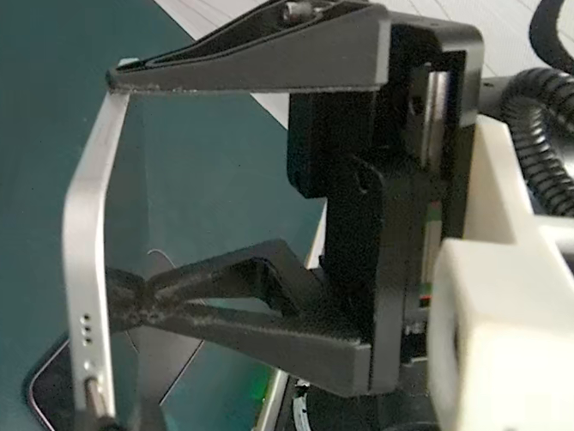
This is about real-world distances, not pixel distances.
**Question:** The spot at pixel column 456, row 44 from the spot at pixel column 105, row 9, distance? Roughly is fine. Tell me briefly.
**Answer:** Around 41 centimeters, point to point.

**Question:** I'd like to know how much farther the spot at pixel column 105, row 9 is than the spot at pixel column 3, row 356 from where the camera is. Roughly is fine. Tell me briefly.
**Answer:** About 18 centimeters.

**Question:** Compute the norm of the vector from the spot at pixel column 448, row 316 to the spot at pixel column 309, row 39. Roughly is fine. Tell me briefly.
**Answer:** Looks like 8 centimeters.

